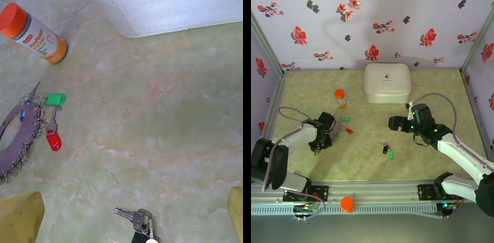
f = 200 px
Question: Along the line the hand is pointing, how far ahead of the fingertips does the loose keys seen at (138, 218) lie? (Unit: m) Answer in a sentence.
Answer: Moving straight along its axis, the tool tip reaches the level of the loose keys seen at (138, 218) after 0.095 m.

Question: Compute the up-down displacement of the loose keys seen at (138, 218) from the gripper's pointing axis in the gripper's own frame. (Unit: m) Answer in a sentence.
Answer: The up/down offset of the loose keys seen at (138, 218) from the tool axis, in the gripper's own frame, is 0.132 m down.

